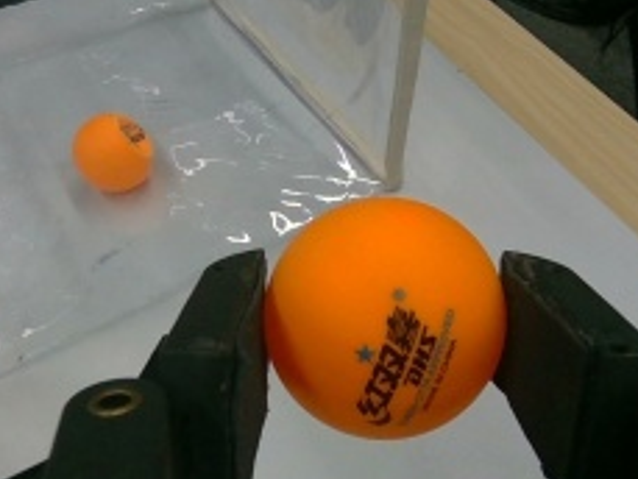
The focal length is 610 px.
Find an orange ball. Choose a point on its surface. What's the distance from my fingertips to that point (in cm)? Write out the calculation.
Where the fingertips would meet: pixel (381, 298), depth ~ 11.2 cm
Orange ball: pixel (110, 146), depth ~ 30.4 cm
Forward = object depth - fingertip depth = 30.4 - 11.2 = 19.2 cm
Right of the fingertips ~ -12.1 cm
Down from the fingertips ~ -6.5 cm
Distance = sqrt(forward**2 + right**2 + down**2) = sqrt(19.2**2 + (-12.1)**2 + (-6.5)**2) = 23.6 cm
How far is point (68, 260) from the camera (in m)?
0.307
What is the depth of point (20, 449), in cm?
25.6
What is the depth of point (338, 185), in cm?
34.5
